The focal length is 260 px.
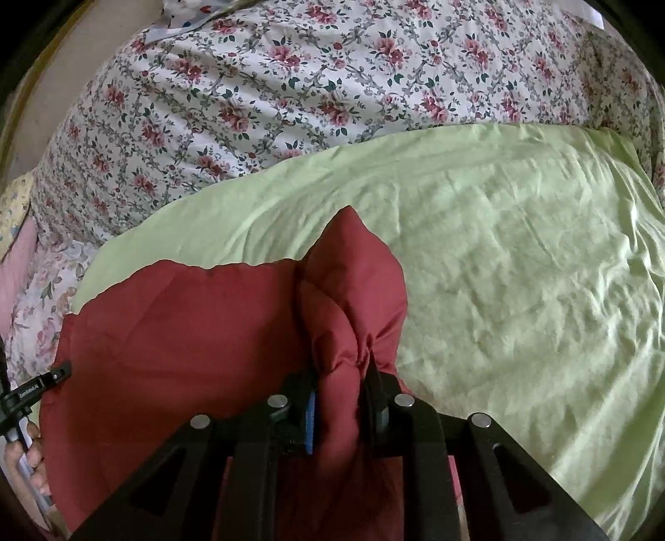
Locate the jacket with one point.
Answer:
(175, 325)

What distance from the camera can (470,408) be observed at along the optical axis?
13.1 centimetres

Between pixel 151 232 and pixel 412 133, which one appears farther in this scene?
pixel 151 232

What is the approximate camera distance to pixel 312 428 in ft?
0.23

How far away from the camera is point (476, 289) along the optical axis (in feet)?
0.58

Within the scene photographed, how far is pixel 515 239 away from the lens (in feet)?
0.62

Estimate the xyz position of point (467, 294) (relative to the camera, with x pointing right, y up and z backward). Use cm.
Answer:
(9.9, -0.7, -17.7)

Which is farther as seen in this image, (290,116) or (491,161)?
(290,116)

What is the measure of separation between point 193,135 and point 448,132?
37.8 cm

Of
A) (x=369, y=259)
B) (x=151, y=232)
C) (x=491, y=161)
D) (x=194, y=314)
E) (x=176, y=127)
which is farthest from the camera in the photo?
(x=151, y=232)

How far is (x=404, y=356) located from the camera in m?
0.17

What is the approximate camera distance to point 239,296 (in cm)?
14.0

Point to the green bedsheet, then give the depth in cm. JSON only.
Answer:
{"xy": [520, 271], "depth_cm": 17.0}

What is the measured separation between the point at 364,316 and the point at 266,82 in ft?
1.12

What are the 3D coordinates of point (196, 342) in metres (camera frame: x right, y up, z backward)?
(-0.075, -0.031, -0.119)

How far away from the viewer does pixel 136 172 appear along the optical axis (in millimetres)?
316

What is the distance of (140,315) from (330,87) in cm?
33.4

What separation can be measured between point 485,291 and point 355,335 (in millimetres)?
134

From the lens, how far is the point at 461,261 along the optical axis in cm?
19.4
